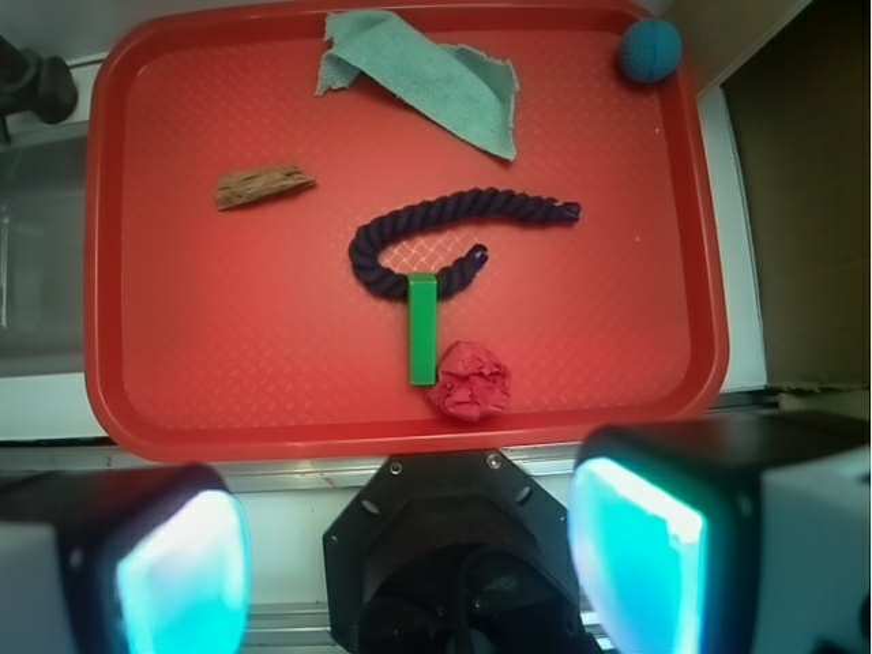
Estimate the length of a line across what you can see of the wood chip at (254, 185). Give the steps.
Actual size ≈ 5.9 cm
Edges: (216, 195), (304, 173)
Apparent size = √((304 - 216)² + (195 - 173)²) = 91 px
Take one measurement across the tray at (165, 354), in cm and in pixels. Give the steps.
Actual size ≈ 40.5 cm
Edges: (86, 238), (712, 211)
Apparent size = √((712 - 86)² + (238 - 211)²) = 627 px
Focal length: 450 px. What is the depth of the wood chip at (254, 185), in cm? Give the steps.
Depth = focal length × actual size / apparent size = 450 × 5.9 / 91 = 29.2 cm
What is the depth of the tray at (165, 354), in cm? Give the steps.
Depth = focal length × actual size / apparent size = 450 × 40.5 / 627 = 29.1 cm
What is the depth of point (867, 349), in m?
0.224
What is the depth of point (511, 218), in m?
0.294
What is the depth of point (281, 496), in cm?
28.5
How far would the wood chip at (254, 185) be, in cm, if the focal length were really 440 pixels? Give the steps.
Depth = focal length × actual size / apparent size = 440 × 5.9 / 91 = 28.5 cm
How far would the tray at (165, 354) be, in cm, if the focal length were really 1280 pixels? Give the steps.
Depth = focal length × actual size / apparent size = 1280 × 40.5 / 627 = 82.7 cm
